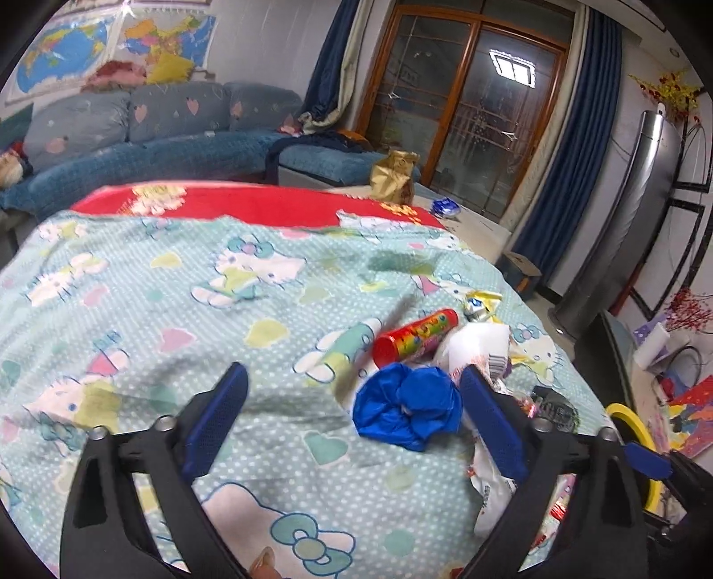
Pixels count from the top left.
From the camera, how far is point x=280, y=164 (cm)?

178.5 cm.

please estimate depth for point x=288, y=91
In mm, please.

2342 mm.

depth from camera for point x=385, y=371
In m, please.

0.169 m.

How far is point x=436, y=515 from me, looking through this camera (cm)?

12.6 cm.

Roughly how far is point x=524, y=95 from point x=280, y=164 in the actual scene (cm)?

214.6 cm.

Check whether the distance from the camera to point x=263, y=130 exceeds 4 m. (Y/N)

N.

